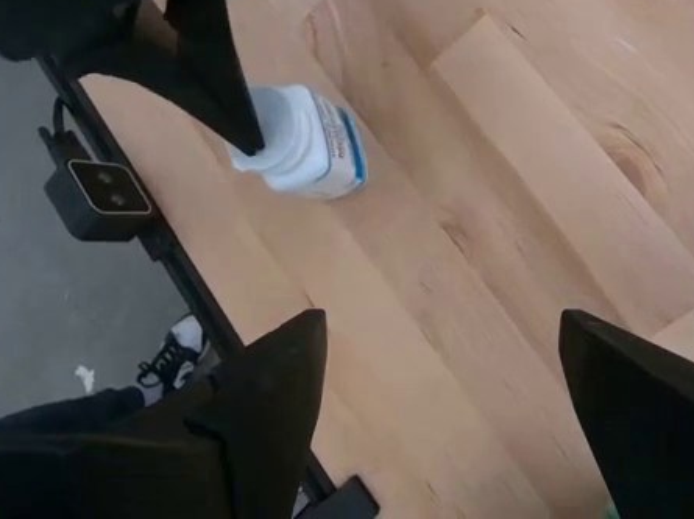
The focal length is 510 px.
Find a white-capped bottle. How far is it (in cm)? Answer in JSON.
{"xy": [309, 162], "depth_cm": 25.0}
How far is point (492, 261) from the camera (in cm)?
28.2
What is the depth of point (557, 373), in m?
0.271
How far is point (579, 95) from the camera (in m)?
0.269
